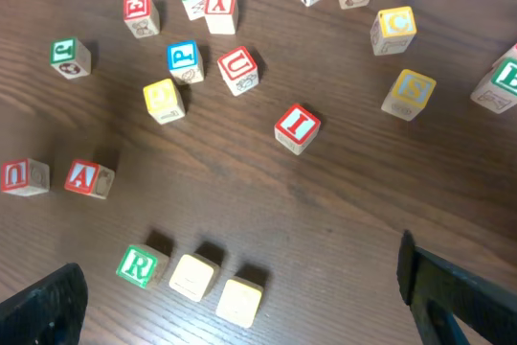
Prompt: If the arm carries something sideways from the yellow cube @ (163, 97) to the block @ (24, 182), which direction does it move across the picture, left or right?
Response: Left

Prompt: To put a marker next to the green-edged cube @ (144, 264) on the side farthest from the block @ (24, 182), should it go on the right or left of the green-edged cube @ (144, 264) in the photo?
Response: Right

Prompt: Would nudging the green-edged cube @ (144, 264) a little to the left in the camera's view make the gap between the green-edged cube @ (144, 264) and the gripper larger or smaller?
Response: Larger

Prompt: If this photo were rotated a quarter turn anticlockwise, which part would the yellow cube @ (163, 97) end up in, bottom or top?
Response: Bottom

